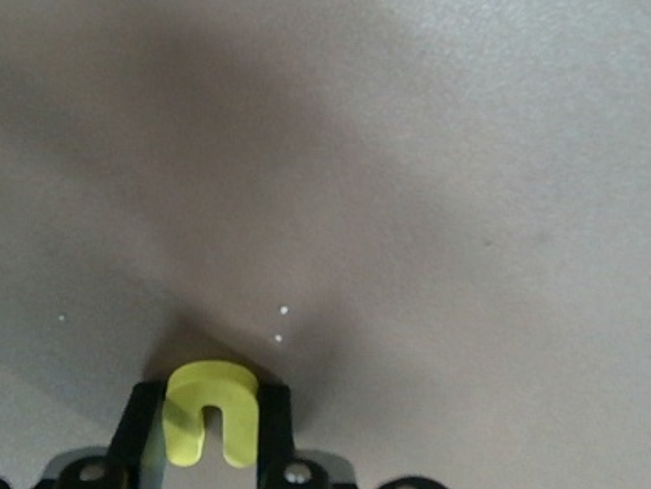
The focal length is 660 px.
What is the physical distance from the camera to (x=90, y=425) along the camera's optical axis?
16.1 cm

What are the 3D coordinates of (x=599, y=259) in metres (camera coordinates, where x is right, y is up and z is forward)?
(0.060, -0.003, 0.153)

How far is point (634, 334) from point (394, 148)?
73mm

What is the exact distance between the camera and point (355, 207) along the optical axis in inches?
5.66

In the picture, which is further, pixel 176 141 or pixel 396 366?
pixel 396 366

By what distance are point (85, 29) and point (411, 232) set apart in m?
0.081

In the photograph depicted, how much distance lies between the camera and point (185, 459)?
16.0cm

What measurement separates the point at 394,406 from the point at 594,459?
52 millimetres

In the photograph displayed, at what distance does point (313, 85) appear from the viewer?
0.133 meters

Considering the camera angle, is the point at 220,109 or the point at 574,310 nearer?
the point at 220,109

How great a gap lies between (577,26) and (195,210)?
0.087 m

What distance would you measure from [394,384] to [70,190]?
88mm

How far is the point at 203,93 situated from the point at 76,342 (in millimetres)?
67

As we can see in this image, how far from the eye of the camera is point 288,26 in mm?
128

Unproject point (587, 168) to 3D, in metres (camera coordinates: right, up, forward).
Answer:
(0.055, 0.017, 0.144)

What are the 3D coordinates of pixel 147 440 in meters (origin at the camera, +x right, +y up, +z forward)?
(-0.037, -0.040, 0.136)

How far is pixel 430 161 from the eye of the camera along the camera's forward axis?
0.463 feet

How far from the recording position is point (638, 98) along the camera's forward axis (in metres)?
0.139

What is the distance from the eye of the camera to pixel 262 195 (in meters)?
0.141

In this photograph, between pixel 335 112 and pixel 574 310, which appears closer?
pixel 335 112

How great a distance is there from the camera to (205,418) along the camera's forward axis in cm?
16.3
